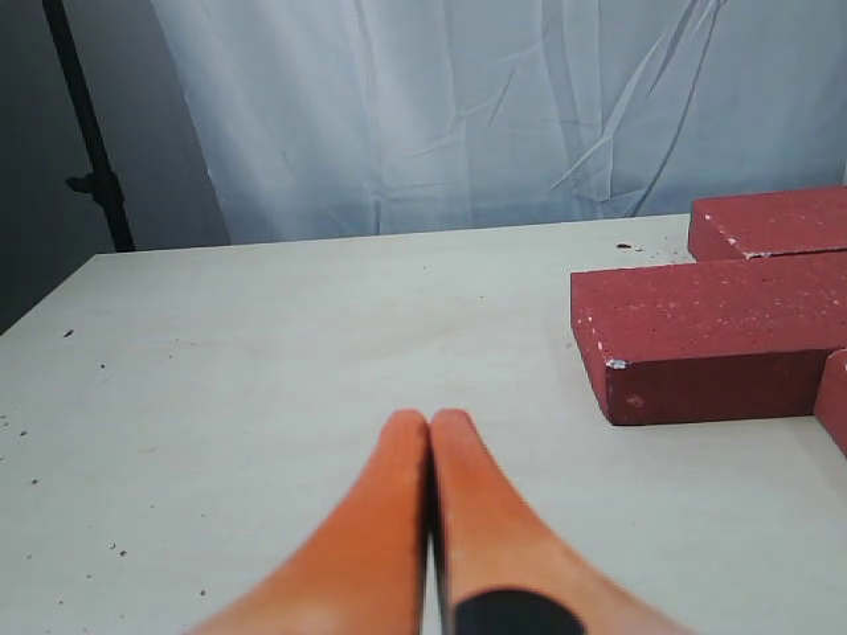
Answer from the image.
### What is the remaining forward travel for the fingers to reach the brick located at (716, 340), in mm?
255 millimetres.

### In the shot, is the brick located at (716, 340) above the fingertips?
Yes.

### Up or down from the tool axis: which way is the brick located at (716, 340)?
Down.

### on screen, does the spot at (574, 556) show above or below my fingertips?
Below.

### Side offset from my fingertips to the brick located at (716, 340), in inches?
Right: 6.8 inches.

